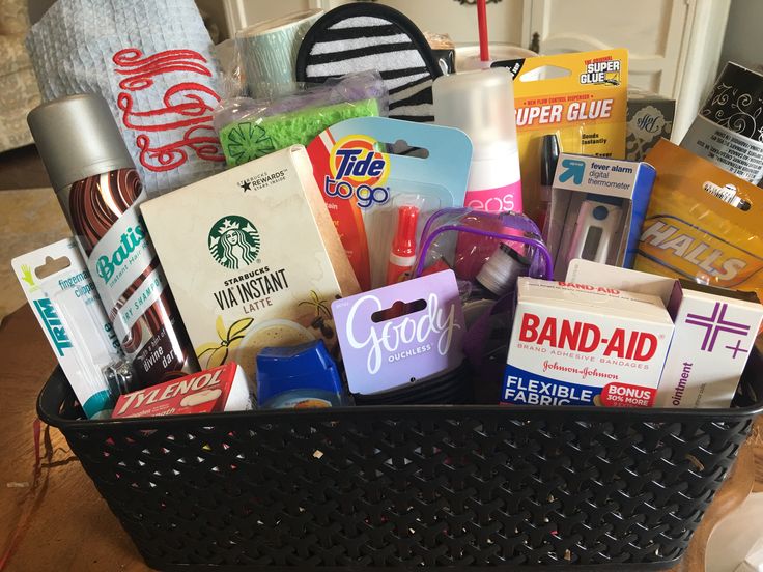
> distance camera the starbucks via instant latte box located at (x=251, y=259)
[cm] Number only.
50.8
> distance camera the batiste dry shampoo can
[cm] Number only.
49.2
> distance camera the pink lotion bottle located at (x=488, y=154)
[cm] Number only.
54.0
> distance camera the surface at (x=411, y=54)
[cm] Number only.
59.4
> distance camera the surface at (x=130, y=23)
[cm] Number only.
55.8
